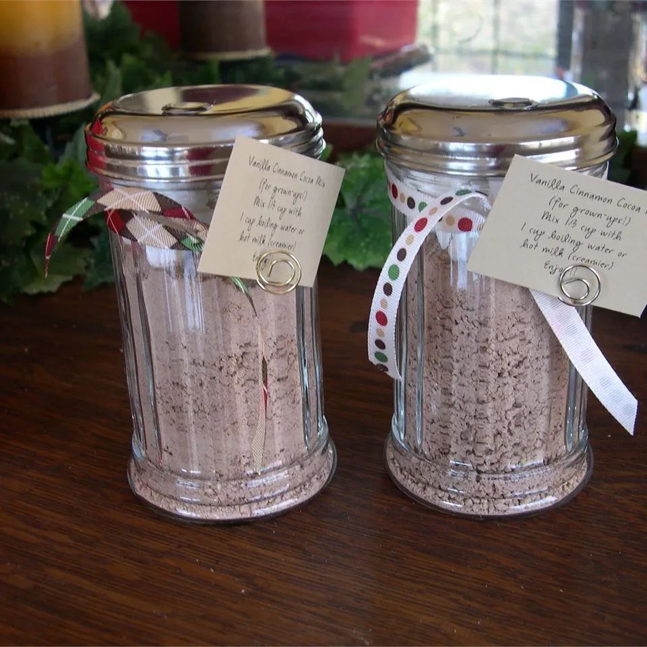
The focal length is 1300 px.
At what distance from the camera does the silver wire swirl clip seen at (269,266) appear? 16 inches
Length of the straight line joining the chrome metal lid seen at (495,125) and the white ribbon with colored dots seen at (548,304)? 2 inches
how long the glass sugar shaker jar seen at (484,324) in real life 5 inches
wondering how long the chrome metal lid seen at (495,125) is 3 inches
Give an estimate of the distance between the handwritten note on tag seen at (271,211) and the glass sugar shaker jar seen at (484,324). 3 inches
